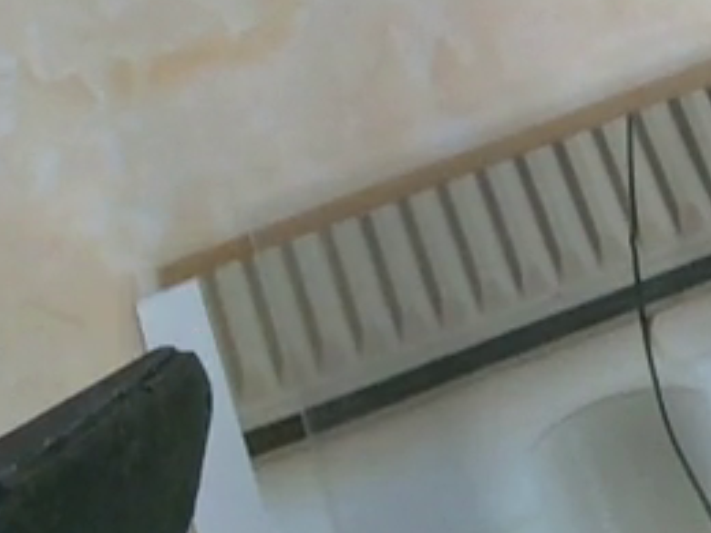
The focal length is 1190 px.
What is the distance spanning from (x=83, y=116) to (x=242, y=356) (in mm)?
79

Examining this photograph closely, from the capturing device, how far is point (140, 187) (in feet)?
1.020

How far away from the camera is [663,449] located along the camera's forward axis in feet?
0.870

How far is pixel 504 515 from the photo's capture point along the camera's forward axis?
0.887ft

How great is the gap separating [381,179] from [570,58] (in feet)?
0.185

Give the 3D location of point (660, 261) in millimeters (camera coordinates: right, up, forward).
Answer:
(73, 1, 275)

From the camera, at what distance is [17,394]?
0.305 metres

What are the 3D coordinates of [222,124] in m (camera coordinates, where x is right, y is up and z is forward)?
(-0.033, 0.037, 0.310)

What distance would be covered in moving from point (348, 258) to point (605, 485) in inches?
3.24

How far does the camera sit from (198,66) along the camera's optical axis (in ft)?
1.034

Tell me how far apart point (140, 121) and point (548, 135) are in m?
0.105

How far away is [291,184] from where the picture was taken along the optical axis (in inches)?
11.91

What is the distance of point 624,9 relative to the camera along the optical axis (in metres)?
0.294

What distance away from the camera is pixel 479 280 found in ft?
0.933

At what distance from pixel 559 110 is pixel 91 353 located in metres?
0.130

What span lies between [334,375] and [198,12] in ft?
0.344

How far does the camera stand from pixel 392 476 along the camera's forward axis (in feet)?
0.914

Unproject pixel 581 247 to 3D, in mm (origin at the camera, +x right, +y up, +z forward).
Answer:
(55, 5, 281)
